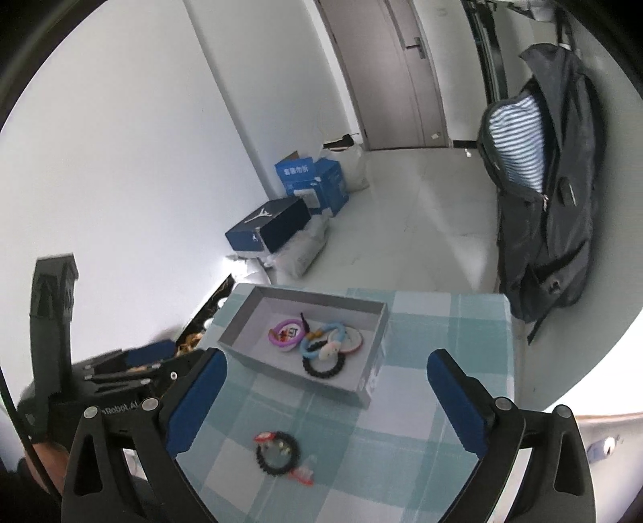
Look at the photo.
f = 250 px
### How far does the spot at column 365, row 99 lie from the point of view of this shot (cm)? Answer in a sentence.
In camera coordinates, the spot at column 365, row 99 has a depth of 188.1 cm.

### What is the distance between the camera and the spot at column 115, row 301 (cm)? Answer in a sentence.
Looking through the camera, the spot at column 115, row 301 is about 69.6 cm away.

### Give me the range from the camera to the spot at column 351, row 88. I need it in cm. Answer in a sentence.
The camera depth at the spot at column 351, row 88 is 183.2 cm.

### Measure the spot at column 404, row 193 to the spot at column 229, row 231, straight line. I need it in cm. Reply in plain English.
Straight-line distance, the spot at column 404, row 193 to the spot at column 229, row 231: 102.7 cm.

